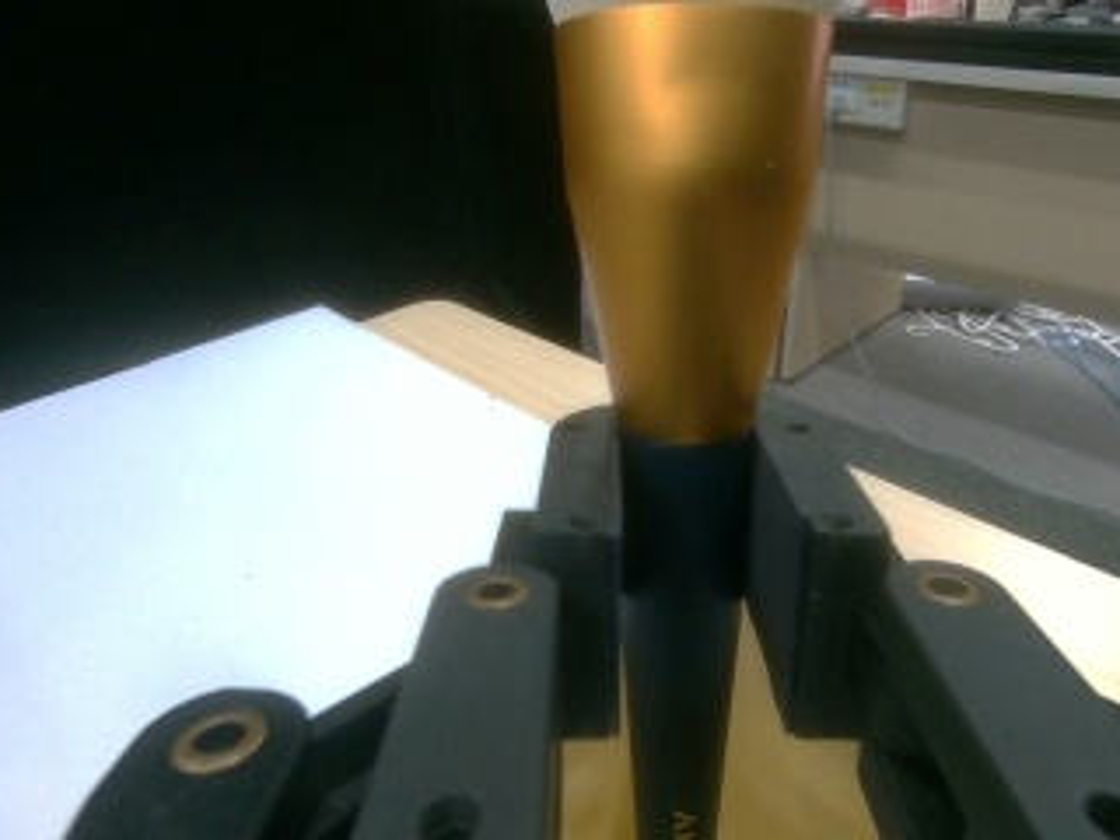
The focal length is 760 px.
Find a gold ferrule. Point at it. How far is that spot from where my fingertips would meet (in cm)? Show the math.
Where the fingertips would meet: pixel (671, 464), depth ≈ 11.2 cm
Gold ferrule: pixel (691, 78), depth ≈ 7.1 cm
Ahead = object depth - fingertip depth = 7.1 - 11.2 = -4.1 cm
Right of the fingertips ≈ -0.1 cm
Down from the fingertips ≈ -3.8 cm
Straight-line distance = √(ahead² + right² + down²) = √((-4.1)² + (-0.1)² + (-3.8)²) = 5.6 cm
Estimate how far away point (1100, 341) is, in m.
2.015
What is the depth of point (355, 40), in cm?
110.0
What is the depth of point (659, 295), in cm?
7.9
